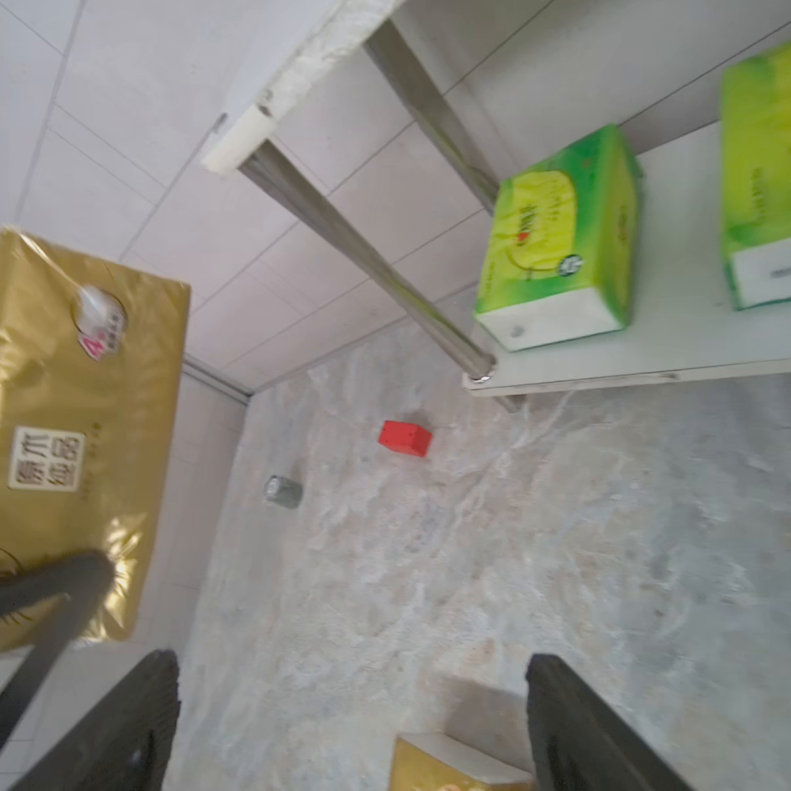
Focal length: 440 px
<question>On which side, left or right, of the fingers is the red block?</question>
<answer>Right for the red block.</answer>
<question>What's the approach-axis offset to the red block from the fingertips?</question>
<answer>Looks like 388 millimeters.</answer>
